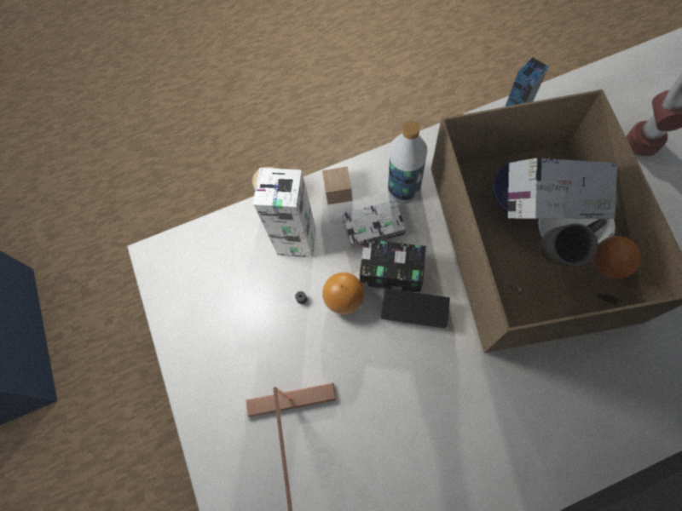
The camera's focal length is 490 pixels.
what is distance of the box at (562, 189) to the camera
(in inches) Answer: about 30.5 in
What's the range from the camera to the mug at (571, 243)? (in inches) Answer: about 33.9 in
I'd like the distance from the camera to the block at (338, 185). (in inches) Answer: about 38.6 in
